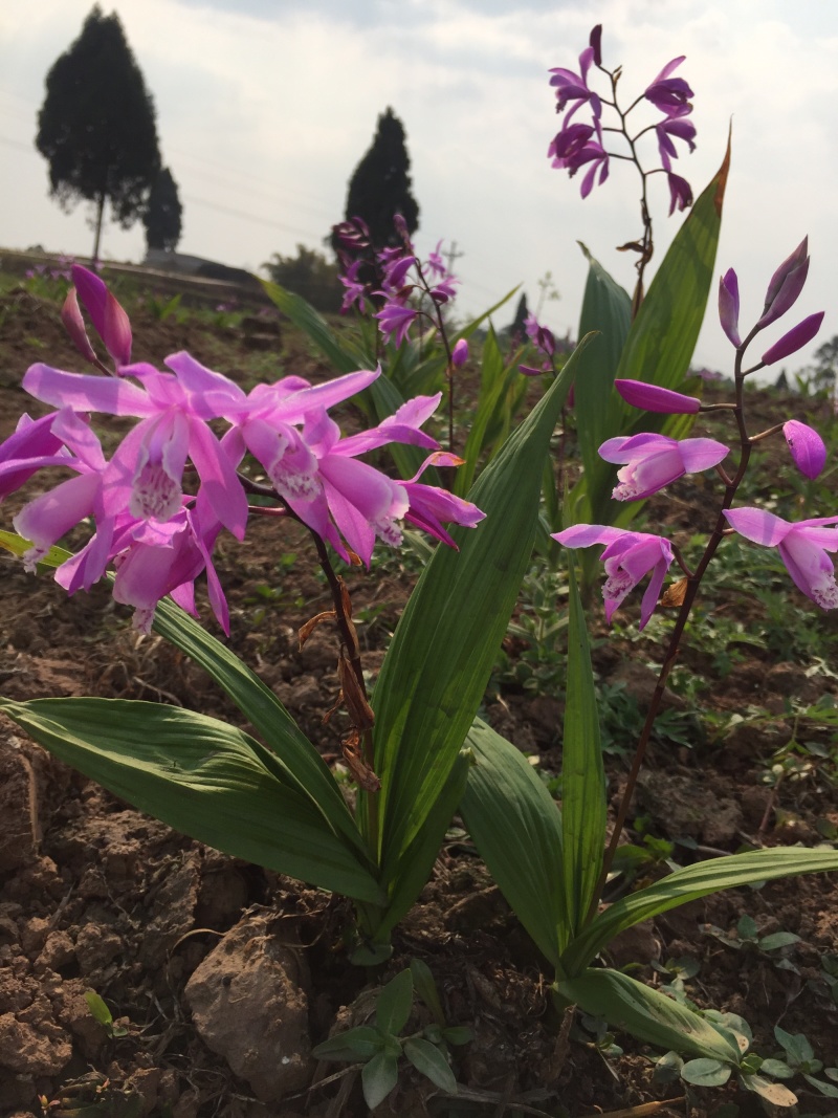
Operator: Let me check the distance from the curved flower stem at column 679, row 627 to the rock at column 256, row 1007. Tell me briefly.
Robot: Roughly 25.2 cm.
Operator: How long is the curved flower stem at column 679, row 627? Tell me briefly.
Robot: around 25.7 cm
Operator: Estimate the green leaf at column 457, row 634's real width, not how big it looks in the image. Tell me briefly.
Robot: 4.4 cm
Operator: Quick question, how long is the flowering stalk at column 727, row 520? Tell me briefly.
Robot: Looks like 27.9 cm.
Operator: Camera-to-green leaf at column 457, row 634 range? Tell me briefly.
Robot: 45.5 cm, roughly.
